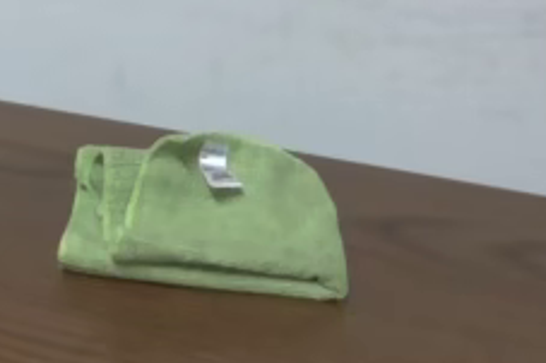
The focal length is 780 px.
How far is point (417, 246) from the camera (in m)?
0.504
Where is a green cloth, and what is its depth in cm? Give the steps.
Location: (164, 229)
Endpoints: (76, 197), (334, 223)
Span in pixels = sqrt((334 - 76)^2 + (223 - 197)^2) = 259 px
Real span ≈ 15.5 cm
Depth = focal length * real span / span in pixels = 780 * 15.5 / 259 = 46.7 cm
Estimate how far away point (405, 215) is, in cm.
54.4
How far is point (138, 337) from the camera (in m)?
0.409
